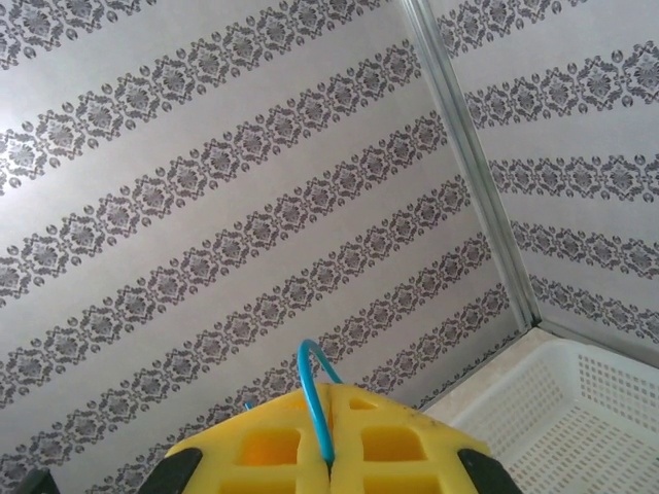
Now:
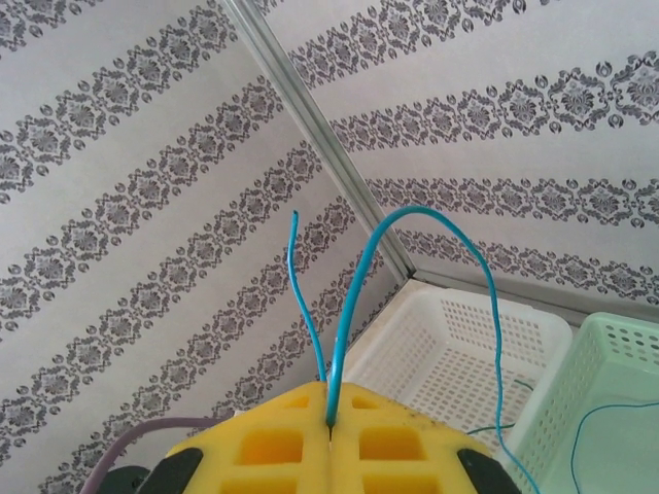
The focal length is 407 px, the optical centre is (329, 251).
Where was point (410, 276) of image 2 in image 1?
[535, 324]
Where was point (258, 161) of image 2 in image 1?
[415, 187]
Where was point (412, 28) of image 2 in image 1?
[614, 88]
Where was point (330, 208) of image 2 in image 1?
[469, 242]
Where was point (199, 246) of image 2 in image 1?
[348, 254]
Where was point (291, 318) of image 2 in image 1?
[411, 339]
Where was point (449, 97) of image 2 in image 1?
[638, 157]
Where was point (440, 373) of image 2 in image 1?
[564, 429]
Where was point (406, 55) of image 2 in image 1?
[598, 111]
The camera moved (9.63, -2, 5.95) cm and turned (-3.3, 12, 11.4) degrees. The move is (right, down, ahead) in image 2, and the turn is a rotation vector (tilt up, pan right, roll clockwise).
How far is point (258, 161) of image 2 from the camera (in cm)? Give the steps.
Same point in image 1: (415, 187)
Lens distortion: small
With the camera's turn undone = (415, 187) rotated by (3.3, -12, -11.4) degrees = (313, 157)
Shift in x = 313 - 258 = 55 px
Pixels from centre = 313 - 329 = -16 px
Depth = (focal length * move right - pixels from centre * move ahead) / shift = (407 * 9.63 - (-16) * 5.95) / 55 = (3919.41 - (-95.2)) / 55 = 4014.61 / 55 = 73.0 cm
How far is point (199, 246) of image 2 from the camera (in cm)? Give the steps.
Same point in image 1: (348, 254)
Lens distortion: small
With the camera's turn undone = (348, 254) rotated by (3.3, -12, -11.4) degrees = (261, 235)
Shift in x = 261 - 199 = 62 px
Pixels from centre = 261 - 329 = -68 px
Depth = (focal length * move right - pixels from centre * move ahead) / shift = (407 * 9.63 - (-68) * 5.95) / 62 = (3919.41 - (-404.6)) / 62 = 4324.01 / 62 = 69.7 cm
